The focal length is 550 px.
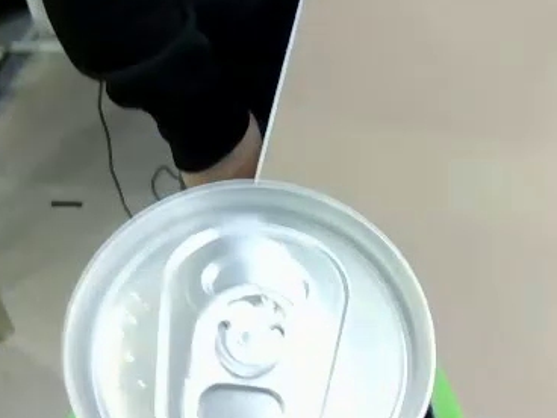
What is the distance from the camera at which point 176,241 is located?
8.1 cm

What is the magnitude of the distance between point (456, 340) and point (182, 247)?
16.1 centimetres

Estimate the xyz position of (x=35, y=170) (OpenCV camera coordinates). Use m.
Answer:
(-0.679, -0.116, 1.439)

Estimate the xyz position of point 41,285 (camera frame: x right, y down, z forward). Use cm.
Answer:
(-55.1, 17.4, 119.0)

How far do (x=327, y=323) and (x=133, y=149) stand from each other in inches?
58.31

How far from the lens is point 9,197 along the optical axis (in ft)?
4.48

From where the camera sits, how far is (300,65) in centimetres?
32.0

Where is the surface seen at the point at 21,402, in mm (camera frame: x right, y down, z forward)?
(-526, 395, 998)

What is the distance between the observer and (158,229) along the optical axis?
0.267 feet

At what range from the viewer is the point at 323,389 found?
0.228 ft

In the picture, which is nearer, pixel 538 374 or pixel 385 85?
pixel 538 374

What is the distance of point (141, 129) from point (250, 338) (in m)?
1.54

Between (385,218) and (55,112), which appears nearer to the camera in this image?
(385,218)

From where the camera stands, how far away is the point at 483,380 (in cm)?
19.7

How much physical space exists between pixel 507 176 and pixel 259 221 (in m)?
0.22

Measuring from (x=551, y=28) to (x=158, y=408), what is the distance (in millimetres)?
409

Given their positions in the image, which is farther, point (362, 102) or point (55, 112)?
point (55, 112)

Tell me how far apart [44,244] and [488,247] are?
1.23 meters

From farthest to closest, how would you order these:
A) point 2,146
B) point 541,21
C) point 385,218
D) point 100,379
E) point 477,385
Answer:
1. point 2,146
2. point 541,21
3. point 385,218
4. point 477,385
5. point 100,379

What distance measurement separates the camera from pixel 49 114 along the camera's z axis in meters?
1.59

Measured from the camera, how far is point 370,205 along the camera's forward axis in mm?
251

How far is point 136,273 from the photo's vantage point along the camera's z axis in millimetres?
78

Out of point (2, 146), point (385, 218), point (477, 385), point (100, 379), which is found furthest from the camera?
point (2, 146)
